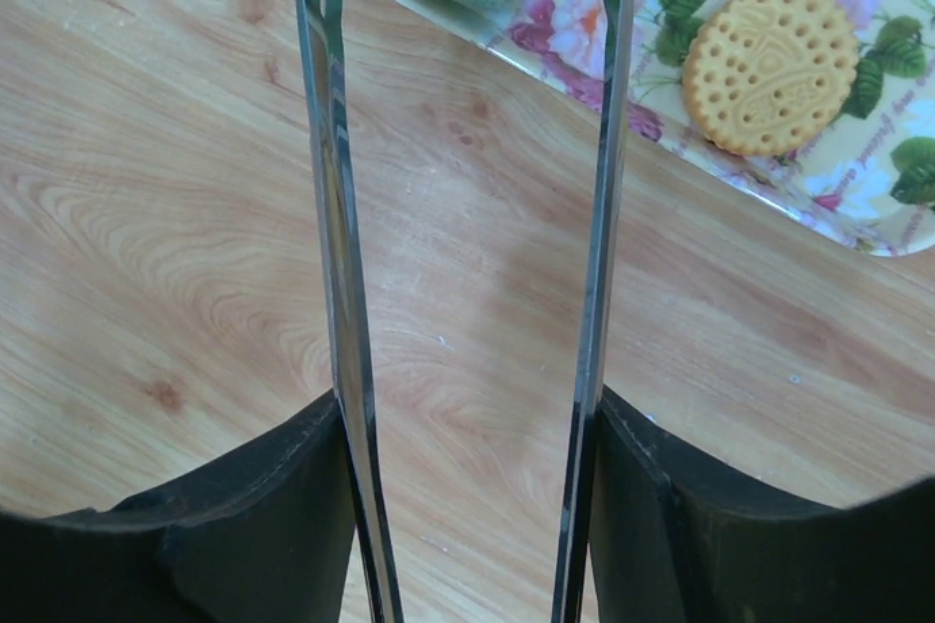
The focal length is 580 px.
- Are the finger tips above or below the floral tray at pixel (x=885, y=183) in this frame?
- below
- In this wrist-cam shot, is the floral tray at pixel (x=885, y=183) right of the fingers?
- yes
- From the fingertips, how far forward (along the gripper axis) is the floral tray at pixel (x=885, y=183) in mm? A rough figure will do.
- approx. 70 millimeters
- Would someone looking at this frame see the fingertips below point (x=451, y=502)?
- no
